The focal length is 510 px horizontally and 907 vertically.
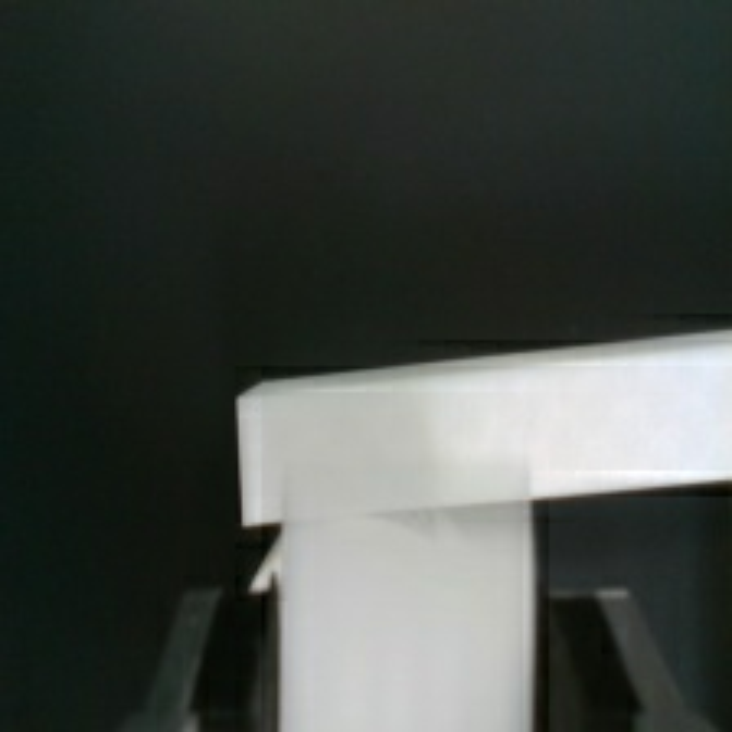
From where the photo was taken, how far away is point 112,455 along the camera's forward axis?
0.174 meters

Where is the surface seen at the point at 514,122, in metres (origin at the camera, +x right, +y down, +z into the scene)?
(0.046, -0.043, 0.166)

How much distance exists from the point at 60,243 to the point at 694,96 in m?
0.208

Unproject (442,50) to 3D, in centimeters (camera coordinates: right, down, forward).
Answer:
(2.3, -5.6, 16.6)

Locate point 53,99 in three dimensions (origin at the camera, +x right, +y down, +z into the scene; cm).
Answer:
(-10.5, -4.9, 17.1)

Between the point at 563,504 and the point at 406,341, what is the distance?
6.0 centimetres

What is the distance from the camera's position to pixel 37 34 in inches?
6.72

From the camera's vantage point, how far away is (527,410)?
13.8 cm

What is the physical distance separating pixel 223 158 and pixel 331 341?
0.160ft

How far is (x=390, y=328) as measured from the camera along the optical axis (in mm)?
170

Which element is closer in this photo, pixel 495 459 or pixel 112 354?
pixel 495 459

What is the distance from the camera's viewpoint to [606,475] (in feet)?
0.454

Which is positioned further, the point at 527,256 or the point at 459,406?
the point at 527,256

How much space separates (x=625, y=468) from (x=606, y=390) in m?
0.013

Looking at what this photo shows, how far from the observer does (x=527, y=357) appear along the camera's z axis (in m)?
0.141

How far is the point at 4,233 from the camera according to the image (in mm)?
173

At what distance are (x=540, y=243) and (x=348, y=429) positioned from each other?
0.074 m

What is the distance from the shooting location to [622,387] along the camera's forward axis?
0.137m

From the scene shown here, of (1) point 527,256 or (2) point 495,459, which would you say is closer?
(2) point 495,459

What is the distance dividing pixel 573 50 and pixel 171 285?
0.450ft

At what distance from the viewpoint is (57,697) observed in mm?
177
